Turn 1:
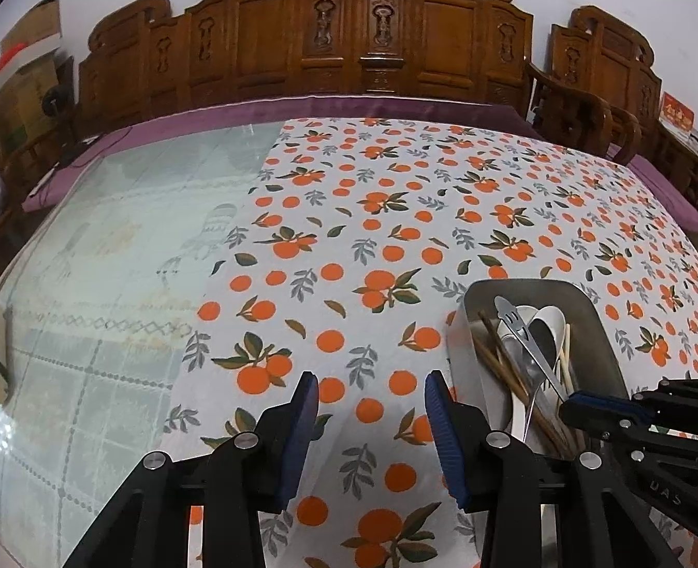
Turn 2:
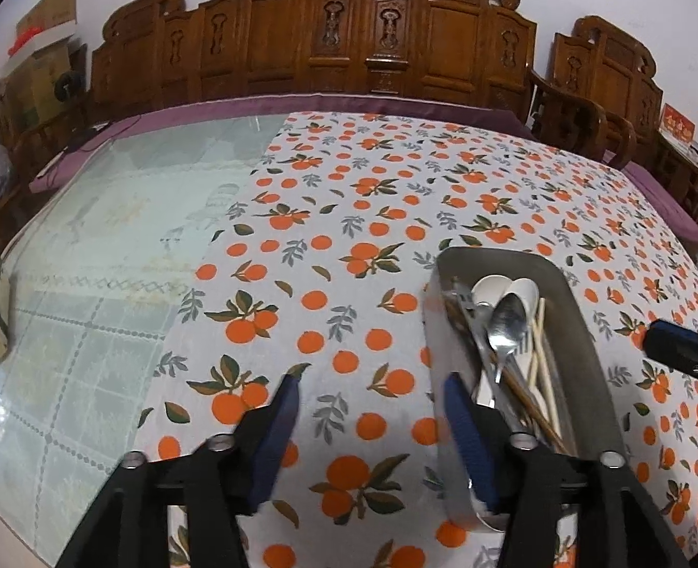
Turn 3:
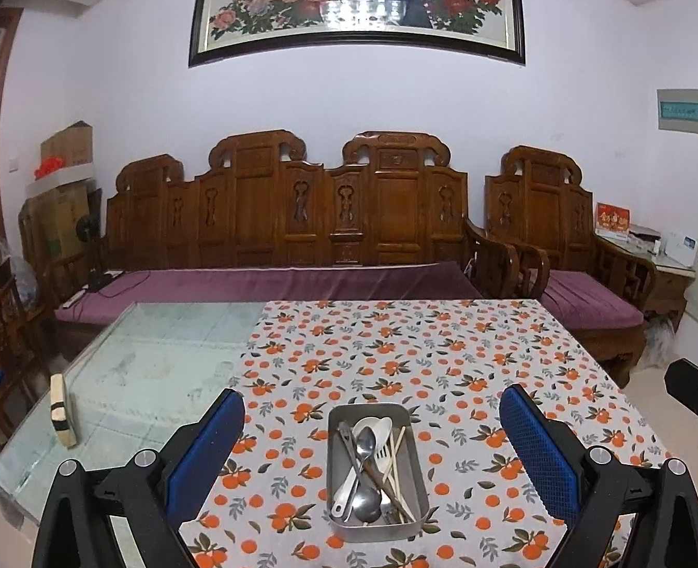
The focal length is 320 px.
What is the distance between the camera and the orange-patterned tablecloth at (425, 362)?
25 in
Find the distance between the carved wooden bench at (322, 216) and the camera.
60 in
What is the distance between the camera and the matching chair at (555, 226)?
57 in
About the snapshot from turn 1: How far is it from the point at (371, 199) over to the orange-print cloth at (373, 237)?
3 in
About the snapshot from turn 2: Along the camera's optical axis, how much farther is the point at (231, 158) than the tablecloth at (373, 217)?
4 in
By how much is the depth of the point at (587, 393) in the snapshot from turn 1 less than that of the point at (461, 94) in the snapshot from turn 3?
47 in
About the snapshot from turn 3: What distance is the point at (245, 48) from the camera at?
50 in
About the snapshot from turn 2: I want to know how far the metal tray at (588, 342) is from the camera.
8 in
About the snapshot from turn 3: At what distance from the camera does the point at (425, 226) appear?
59 in
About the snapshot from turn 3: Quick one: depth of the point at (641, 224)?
54 in
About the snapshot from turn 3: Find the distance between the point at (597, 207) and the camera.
55 in
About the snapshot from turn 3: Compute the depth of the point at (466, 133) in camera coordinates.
56 in
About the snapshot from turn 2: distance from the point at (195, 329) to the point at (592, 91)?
65 in
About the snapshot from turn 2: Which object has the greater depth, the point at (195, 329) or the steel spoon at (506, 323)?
The point at (195, 329)
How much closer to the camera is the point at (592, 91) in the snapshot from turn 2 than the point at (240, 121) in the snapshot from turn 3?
21 in
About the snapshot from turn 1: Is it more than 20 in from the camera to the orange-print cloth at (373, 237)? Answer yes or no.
No
